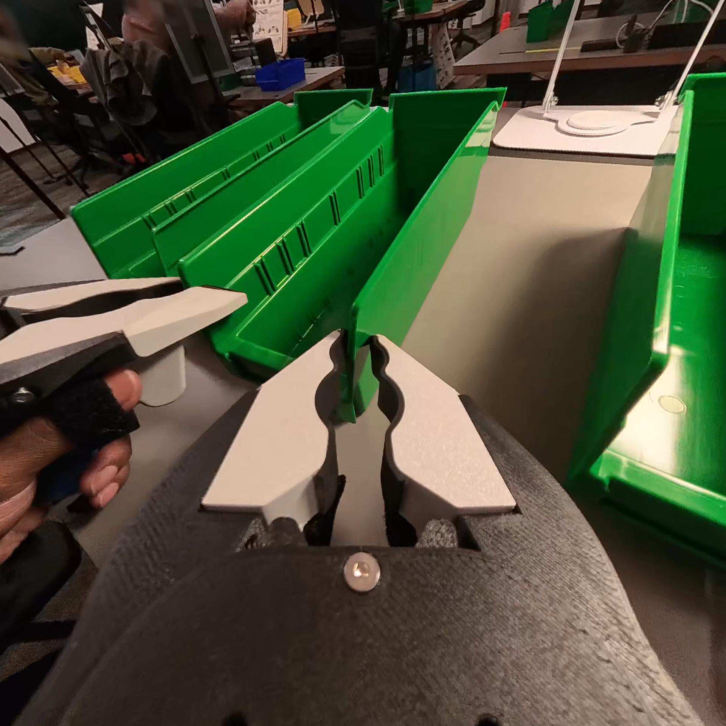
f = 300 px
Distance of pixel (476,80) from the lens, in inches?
Depth: 142.7 in.
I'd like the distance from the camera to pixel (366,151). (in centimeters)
It's 26.9 cm away.
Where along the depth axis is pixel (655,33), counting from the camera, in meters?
1.032 m.
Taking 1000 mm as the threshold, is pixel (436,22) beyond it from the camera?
yes
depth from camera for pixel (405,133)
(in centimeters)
Roughly 30.6 cm from the viewpoint.
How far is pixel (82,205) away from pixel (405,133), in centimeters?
Roughly 28.6 cm.
